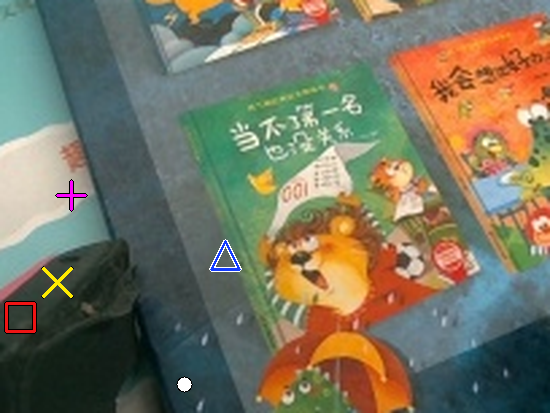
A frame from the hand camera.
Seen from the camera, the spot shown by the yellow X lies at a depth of eight centimetres.
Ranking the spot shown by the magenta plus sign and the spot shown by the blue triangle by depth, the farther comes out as the spot shown by the magenta plus sign.
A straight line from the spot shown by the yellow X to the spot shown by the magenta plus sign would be four centimetres long.
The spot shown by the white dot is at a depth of eight centimetres.
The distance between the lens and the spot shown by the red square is seven centimetres.
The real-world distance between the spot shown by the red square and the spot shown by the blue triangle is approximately three centimetres.
